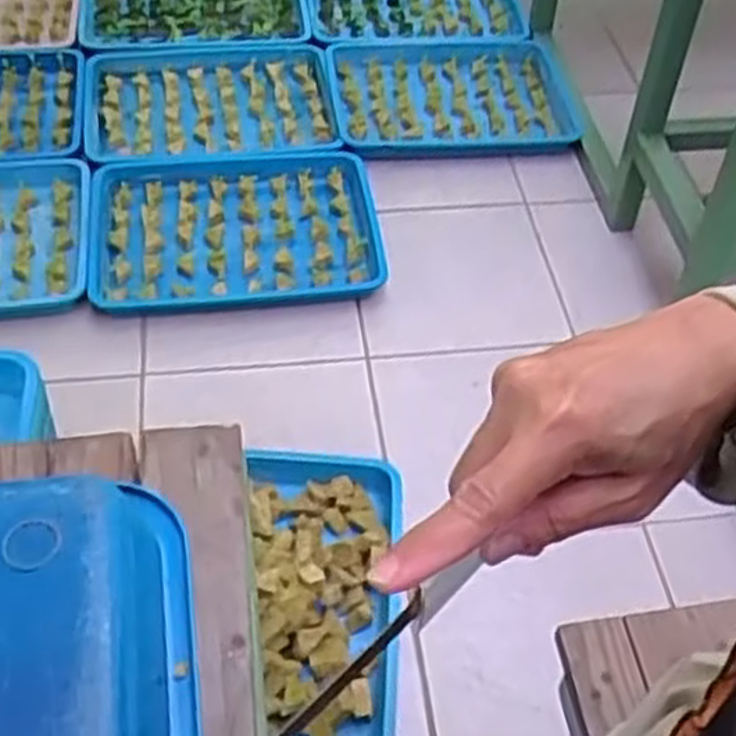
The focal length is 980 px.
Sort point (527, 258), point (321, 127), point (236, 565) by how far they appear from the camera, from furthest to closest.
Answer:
point (321, 127) → point (527, 258) → point (236, 565)

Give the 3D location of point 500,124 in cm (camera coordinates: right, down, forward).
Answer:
(22.0, -40.5, 161.4)

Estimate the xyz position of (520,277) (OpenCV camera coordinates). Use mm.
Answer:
(223, -133, 1427)

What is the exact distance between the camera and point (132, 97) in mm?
1620

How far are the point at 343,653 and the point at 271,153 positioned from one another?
837 millimetres

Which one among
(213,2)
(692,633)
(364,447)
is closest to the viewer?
(692,633)

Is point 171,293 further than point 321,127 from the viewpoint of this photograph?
No

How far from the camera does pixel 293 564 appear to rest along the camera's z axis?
1.079m

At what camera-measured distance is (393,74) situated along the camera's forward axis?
1686 millimetres

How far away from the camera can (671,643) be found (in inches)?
26.63

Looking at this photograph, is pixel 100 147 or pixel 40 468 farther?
pixel 100 147

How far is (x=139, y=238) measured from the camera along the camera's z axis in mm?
1428

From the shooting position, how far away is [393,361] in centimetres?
131.8

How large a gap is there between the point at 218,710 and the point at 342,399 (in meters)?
0.941

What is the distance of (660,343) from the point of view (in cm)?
34.7

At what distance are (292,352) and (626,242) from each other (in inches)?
21.44

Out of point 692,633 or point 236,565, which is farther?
point 692,633

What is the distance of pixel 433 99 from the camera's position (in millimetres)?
1670

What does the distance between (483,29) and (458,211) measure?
48.9cm

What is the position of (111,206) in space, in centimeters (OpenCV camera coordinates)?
(-37.5, -23.7, 144.7)

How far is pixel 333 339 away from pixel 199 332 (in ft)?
0.592

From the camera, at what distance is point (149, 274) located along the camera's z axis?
138.7 cm

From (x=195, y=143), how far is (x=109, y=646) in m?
1.341
